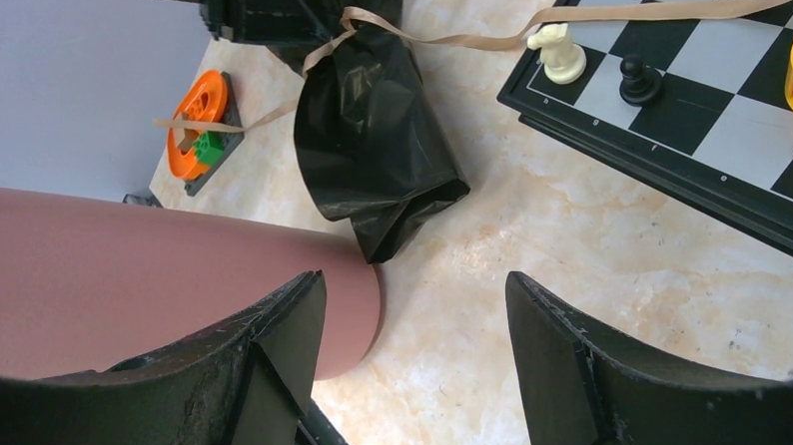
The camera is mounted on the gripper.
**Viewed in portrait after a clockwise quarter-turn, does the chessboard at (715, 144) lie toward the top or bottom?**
bottom

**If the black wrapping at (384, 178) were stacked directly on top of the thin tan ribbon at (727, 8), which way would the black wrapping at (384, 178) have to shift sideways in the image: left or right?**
right

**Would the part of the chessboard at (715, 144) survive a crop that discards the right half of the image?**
no

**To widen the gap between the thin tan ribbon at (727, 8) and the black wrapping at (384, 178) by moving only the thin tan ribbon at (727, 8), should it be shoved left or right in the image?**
right

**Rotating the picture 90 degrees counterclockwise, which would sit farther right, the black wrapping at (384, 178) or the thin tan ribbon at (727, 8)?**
the black wrapping

